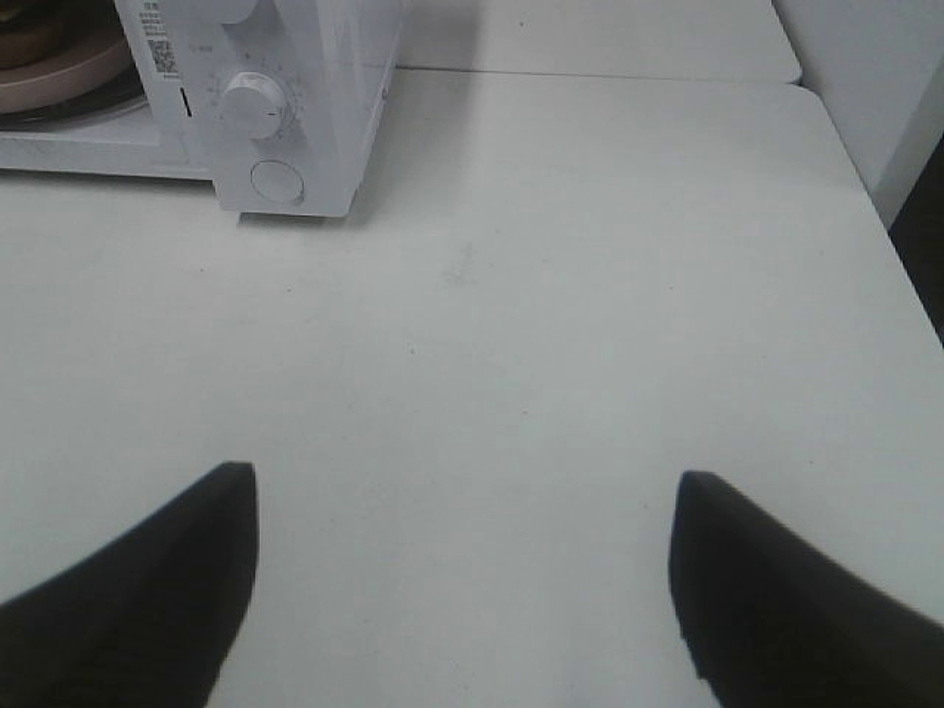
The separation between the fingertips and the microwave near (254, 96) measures 0.384 metres.
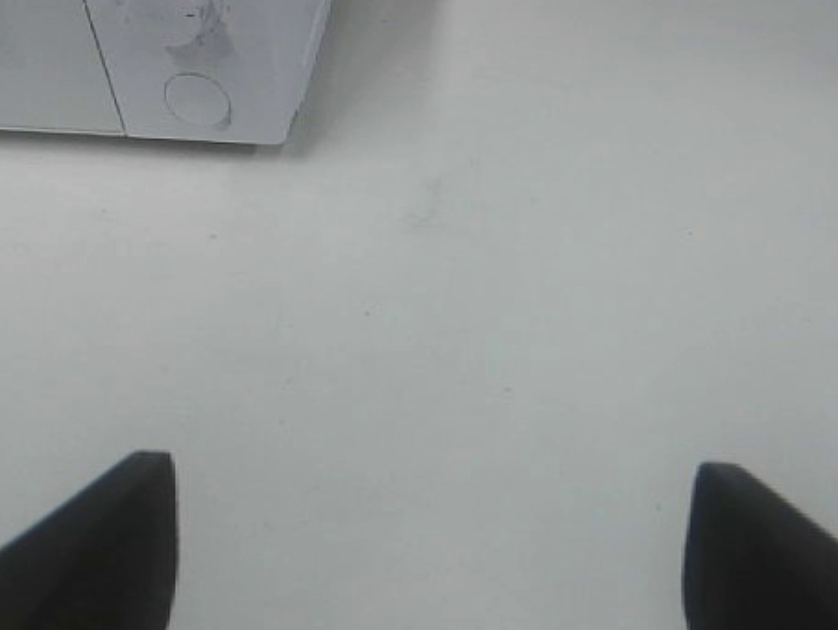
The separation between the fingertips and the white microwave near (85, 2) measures 0.423 metres.
